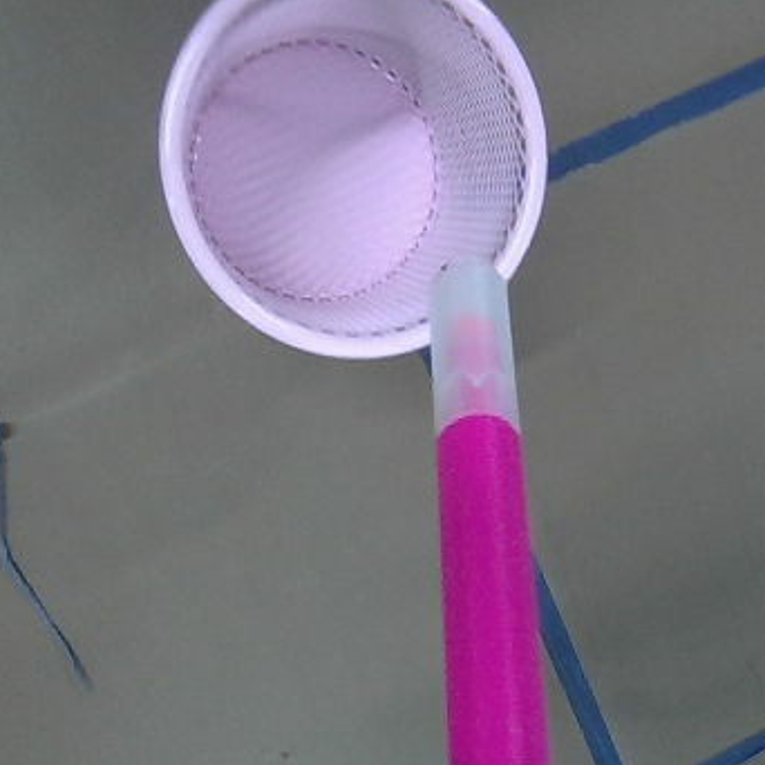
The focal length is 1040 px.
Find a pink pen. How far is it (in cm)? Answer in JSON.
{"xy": [499, 761], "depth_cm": 15.3}
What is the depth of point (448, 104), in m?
0.296
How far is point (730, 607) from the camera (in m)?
0.409
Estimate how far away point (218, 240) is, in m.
0.325
